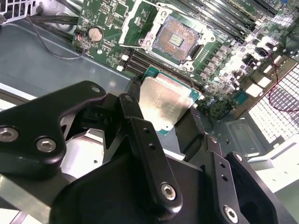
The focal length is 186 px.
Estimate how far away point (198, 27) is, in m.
0.272
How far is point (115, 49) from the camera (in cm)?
29.6
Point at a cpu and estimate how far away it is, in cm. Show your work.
Position in the image: (166, 105)
Opposite edges: (141, 84), (183, 115)
Size in the image = √((183 − 141)² + (115 − 84)²) = 52 px
Physical size ≈ 4.3 cm
Depth = focal length × physical size ÷ size in the image = 186 × 4.3 ÷ 52 = 15.4 cm
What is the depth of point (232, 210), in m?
0.070
